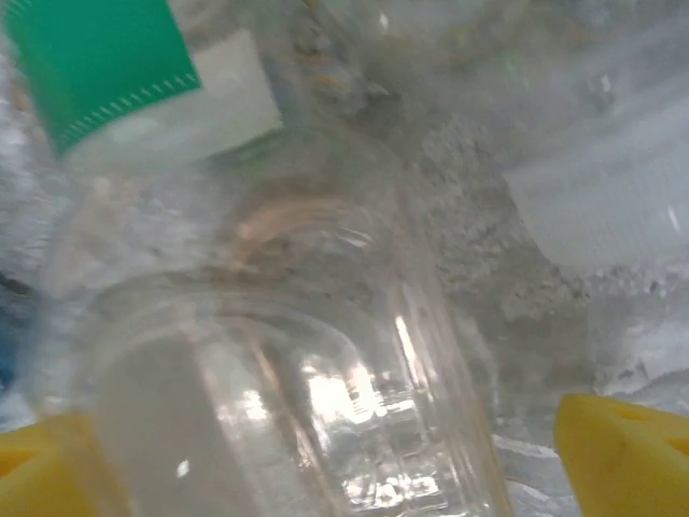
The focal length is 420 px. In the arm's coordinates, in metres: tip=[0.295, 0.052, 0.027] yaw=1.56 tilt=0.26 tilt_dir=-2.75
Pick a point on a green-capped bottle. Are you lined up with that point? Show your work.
Green-capped bottle: pixel (275, 323)
Spot straight below the gripper: (356, 381)
Gap right in the image: about -0.020 m
Gap up in the image: about 0.016 m
Image right, in the arm's axes = (cos(yaw), sin(yaw)) = (cos(1.56), sin(1.56)) = (0.011, 1.000)
Image up, in the arm's axes = (-sin(yaw), cos(yaw)) = (-1.000, 0.011)
Move = gap right * image right + gap up * image up = -0.020 * (0.011, 1.000) + 0.016 * (-1.000, 0.011) = (-0.016, -0.020) m
New position = tip + move = (0.295, 0.052) + (-0.016, -0.020) = (0.279, 0.032) m
Length of the move = sqrt((-0.016)^2 + (-0.020)^2) = 0.026 m
Lined up (within 0.02 m)? 0.026 >= 0.02, so no
